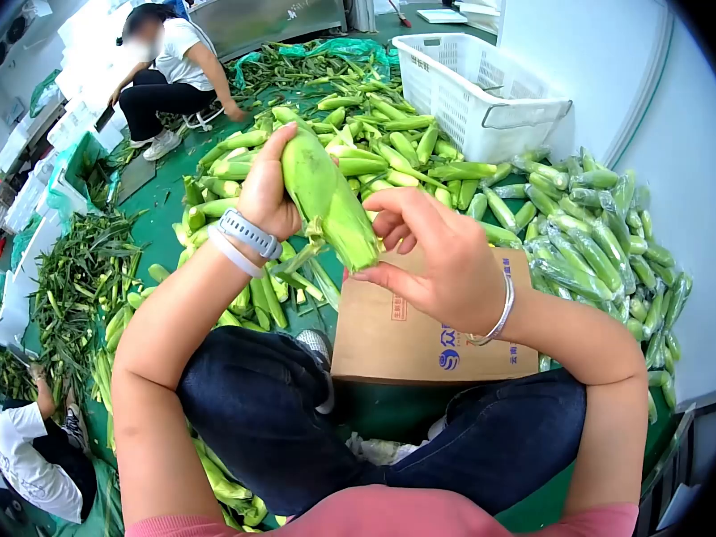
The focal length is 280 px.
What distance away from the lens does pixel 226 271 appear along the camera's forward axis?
0.21 metres

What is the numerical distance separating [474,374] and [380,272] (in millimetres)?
416

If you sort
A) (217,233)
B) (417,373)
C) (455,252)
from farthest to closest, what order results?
(417,373), (217,233), (455,252)

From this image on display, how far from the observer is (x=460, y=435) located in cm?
31.8

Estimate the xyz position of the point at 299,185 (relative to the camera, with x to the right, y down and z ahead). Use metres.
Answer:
(-0.046, -0.067, 0.212)

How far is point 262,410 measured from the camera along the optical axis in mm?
265

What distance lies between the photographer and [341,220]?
0.19m

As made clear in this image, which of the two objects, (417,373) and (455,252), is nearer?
(455,252)

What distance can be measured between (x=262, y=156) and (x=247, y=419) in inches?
10.59

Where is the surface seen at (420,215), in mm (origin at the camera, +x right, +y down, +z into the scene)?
(37, -30, 155)

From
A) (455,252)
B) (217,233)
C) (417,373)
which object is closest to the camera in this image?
(455,252)

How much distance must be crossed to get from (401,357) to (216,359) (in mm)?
345

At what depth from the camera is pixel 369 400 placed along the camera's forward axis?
63.7 cm

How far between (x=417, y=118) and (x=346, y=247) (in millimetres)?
1008

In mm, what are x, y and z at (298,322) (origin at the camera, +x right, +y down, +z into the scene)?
(-165, 151, 746)

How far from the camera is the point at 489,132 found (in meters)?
0.78

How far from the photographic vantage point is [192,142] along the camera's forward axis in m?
1.26

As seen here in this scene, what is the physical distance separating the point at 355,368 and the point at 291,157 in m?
0.40

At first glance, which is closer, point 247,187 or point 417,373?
point 247,187

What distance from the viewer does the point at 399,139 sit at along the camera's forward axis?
0.93 metres

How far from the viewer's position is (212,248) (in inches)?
8.34

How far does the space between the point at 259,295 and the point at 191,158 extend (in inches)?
39.68
